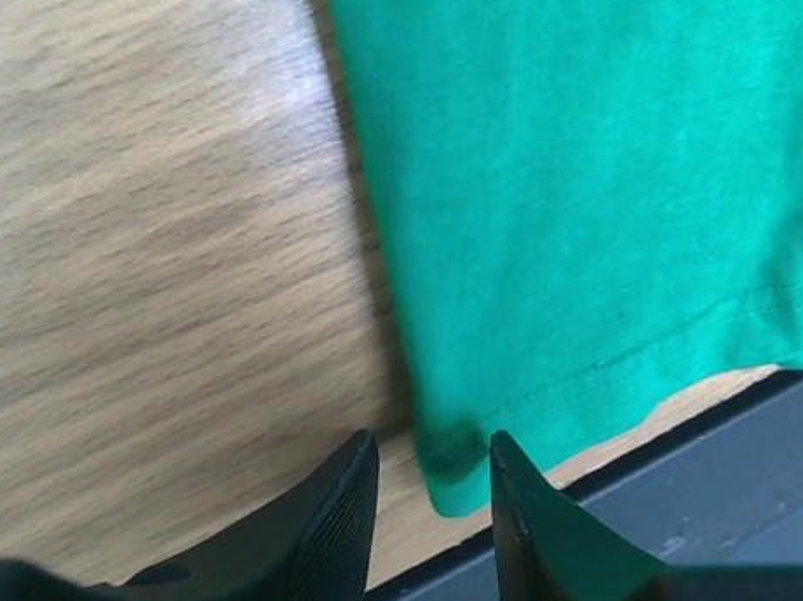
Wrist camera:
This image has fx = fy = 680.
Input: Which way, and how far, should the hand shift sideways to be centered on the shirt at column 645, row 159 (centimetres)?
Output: 4.5 to the right
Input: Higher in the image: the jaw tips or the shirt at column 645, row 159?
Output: the shirt at column 645, row 159
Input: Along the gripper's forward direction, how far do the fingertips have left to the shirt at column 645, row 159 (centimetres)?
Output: 4.0
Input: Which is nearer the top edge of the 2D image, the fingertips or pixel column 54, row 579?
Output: the fingertips
